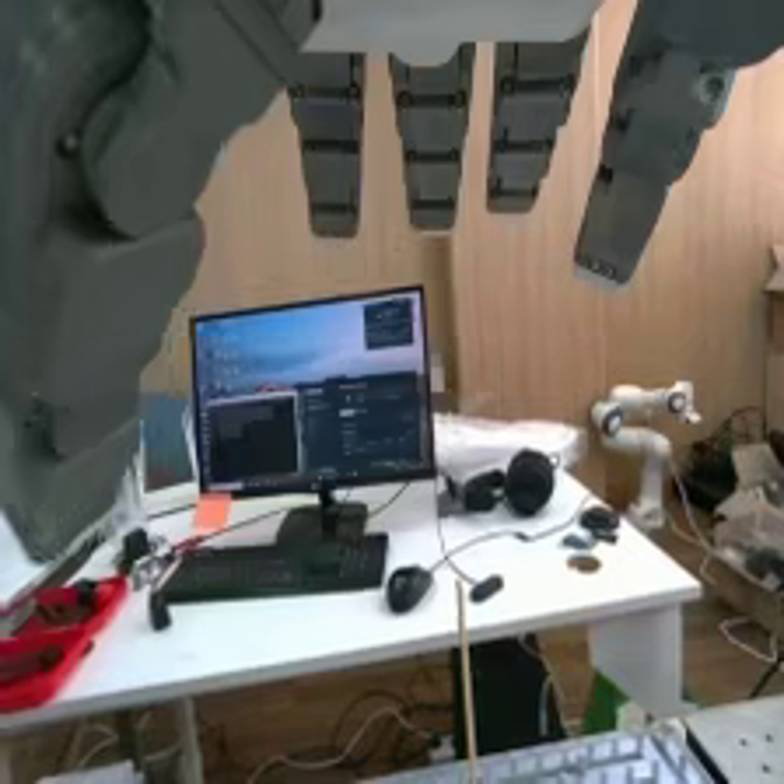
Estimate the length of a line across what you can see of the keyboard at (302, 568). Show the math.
True span ≈ 43.0 cm
Edges: (168, 579), (381, 562)
Apparent span = sqrt((381 - 168)^2 + (579 - 562)^2) = 214 px
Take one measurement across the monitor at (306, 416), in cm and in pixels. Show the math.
True span ≈ 53.3 cm
Edges: (199, 425), (429, 407)
Apparent span = sqrt((429 - 199)^2 + (425 - 407)^2) = 231 px
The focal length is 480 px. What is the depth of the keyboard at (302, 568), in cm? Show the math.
Depth = focal length * true span / apparent span = 480 * 43.0 / 214 = 96.4 cm
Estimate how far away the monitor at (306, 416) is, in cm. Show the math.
Depth = focal length * true span / apparent span = 480 * 53.3 / 231 = 110.8 cm
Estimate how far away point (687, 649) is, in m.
1.88
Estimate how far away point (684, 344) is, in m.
2.77
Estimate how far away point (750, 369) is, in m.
2.83
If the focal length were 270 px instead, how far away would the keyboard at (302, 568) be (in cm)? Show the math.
Depth = focal length * true span / apparent span = 270 * 43.0 / 214 = 54.3 cm
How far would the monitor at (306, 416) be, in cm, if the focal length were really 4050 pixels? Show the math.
Depth = focal length * true span / apparent span = 4050 * 53.3 / 231 = 934.5 cm
